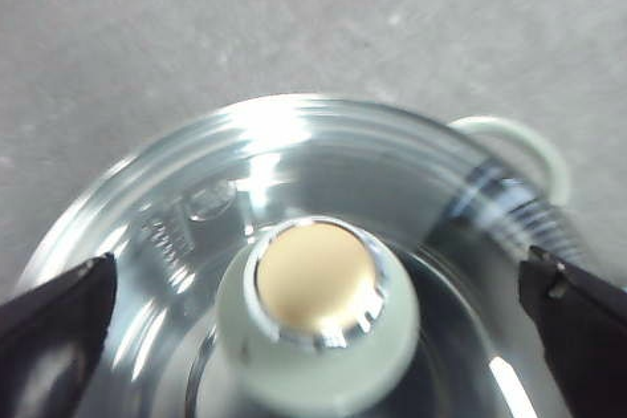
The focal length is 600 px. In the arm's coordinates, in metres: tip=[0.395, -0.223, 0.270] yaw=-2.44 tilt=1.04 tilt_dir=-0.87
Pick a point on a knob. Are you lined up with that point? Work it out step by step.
Knob: at (317, 313)
Where the gripper would land if lowered vertically: (325, 386)
Gap right in the image ≈ -0.002 m
Gap up in the image ≈ 0.013 m
Image right, in the arm's axes = (cos(yaw), sin(yaw)) = (cos(-2.44), sin(-2.44)) = (-0.764, -0.645)
Image up, in the arm's axes = (-sin(yaw), cos(yaw)) = (0.645, -0.764)
Move = gap right × image right + gap up × image up = -0.002 × (-0.764, -0.645) + 0.013 × (0.645, -0.764) = (0.010, -0.009) m
Target = tip + move = (0.395, -0.223) + (0.010, -0.009) = (0.405, -0.232) m
Length of the move = √(0.010² + (-0.009)²) = 0.013 m
Lined up (within 0.02 m)? 0.013 < 0.02, so yes
